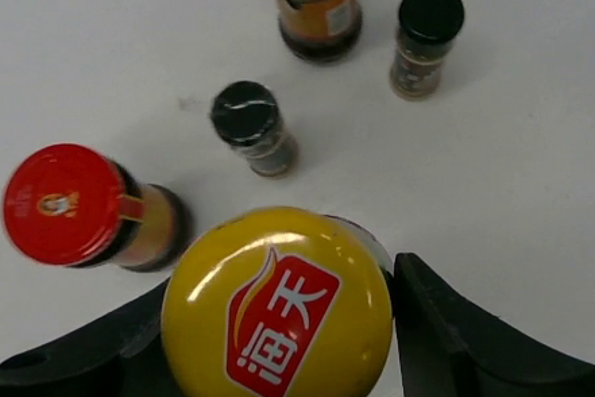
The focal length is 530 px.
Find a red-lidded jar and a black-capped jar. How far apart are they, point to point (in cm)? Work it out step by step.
Red-lidded jar: pixel (76, 212), depth ≈ 27.7 cm
Black-capped jar: pixel (433, 10), depth ≈ 31.8 cm
Offset in the image plane ≈ 23.1 cm
Depth offset = 31.8 − 27.7 = 4.1 cm
Distance = √(offset in the image plane² + depth offset²) = √(23.1² + 4.1²) = 23.5 cm
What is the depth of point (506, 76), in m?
0.417
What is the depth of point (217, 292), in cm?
9.1
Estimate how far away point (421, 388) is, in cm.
10.1
